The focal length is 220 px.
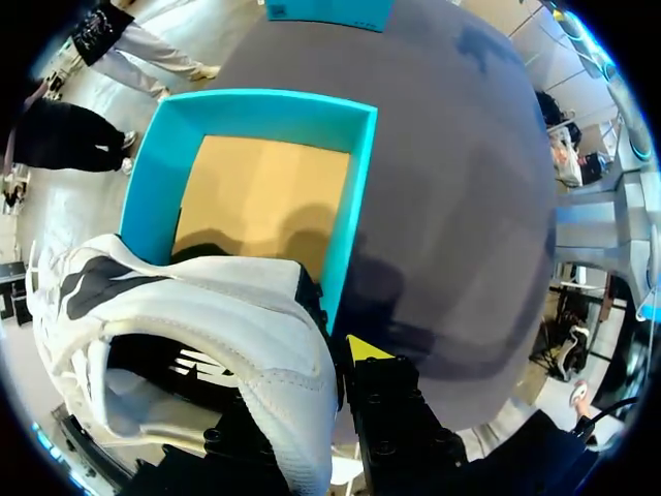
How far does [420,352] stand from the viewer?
0.364m

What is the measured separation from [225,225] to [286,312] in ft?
0.953

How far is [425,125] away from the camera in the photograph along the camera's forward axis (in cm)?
34.5

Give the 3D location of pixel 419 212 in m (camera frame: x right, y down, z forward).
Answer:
(0.157, -0.070, 0.351)

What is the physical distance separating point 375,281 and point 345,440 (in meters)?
0.392

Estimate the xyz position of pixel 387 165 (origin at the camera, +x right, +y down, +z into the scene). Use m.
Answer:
(0.101, -0.149, 0.345)

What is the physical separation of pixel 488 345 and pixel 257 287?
52.6cm

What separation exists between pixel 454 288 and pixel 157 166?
0.542 metres

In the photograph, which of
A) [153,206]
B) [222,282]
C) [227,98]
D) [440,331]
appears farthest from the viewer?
[440,331]

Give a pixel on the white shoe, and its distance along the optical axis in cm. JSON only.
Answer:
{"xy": [208, 300], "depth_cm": 7.7}

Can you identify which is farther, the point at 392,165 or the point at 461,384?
the point at 461,384

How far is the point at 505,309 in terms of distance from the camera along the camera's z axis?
374mm

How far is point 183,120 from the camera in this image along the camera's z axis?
24.1cm

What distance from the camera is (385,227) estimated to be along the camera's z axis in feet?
1.145

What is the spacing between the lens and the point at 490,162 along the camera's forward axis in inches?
14.01

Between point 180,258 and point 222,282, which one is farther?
point 180,258

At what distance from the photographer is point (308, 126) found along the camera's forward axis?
0.870ft

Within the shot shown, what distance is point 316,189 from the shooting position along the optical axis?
0.336 m
